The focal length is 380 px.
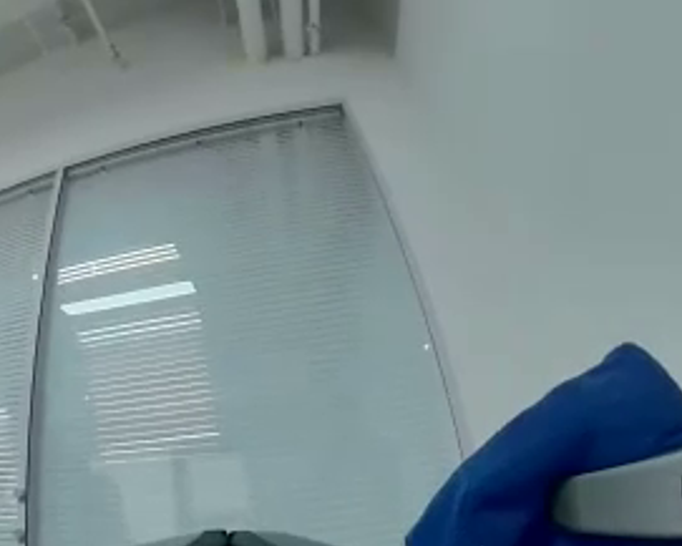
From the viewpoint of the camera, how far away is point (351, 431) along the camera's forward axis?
0.83 meters

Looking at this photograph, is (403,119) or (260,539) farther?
(403,119)

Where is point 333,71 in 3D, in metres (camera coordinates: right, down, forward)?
(0.000, -0.841, 1.582)

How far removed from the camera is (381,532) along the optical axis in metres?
0.72

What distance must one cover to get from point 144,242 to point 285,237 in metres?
0.45

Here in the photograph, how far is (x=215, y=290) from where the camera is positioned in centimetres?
101.1

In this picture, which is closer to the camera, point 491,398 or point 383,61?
point 491,398

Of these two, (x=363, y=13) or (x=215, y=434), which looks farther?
(x=363, y=13)

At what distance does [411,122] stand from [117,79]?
1.35 metres

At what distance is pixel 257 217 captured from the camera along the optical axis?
1163mm

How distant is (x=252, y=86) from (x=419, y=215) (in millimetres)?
885

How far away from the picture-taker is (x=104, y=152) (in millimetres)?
1277

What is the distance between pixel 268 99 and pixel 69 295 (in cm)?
104.1

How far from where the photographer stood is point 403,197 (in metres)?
1.20

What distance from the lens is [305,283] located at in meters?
1.04

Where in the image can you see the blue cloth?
(499, 501)

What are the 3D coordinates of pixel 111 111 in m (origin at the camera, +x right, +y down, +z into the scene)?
(-0.931, -0.745, 1.429)

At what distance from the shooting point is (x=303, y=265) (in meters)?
1.07
